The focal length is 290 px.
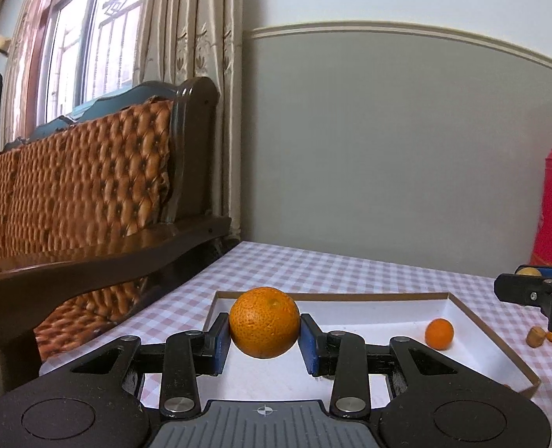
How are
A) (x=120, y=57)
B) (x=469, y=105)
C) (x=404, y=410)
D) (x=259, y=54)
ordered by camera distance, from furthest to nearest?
1. (x=120, y=57)
2. (x=259, y=54)
3. (x=469, y=105)
4. (x=404, y=410)

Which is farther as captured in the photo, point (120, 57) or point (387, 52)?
point (120, 57)

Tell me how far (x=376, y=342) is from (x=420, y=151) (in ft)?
1.439

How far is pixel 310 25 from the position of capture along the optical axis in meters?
0.588

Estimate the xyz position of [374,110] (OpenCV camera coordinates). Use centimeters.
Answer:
(21.7, -25.4, 58.7)

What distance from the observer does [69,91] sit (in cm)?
118.1

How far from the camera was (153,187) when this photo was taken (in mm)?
566

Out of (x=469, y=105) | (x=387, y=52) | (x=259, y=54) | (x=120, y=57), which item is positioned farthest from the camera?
(x=120, y=57)

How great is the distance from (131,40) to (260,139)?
93.3 centimetres

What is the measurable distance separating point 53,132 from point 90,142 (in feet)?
1.151

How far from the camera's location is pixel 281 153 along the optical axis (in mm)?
683

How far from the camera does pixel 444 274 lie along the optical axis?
0.530 m

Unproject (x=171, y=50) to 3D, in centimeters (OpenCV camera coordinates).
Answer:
(-26.5, -46.0, 63.1)

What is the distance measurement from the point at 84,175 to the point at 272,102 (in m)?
0.523

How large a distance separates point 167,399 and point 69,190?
0.848 m

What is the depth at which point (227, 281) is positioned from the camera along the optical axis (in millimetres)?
479

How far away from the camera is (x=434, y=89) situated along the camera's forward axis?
525 mm

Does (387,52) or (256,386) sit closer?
(256,386)

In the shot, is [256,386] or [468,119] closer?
[256,386]

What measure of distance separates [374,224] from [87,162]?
0.746 m

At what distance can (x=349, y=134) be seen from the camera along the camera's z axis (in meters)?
0.619

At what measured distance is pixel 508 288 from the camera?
14.1cm

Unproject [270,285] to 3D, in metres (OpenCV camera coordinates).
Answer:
(-0.008, 0.100, 0.473)
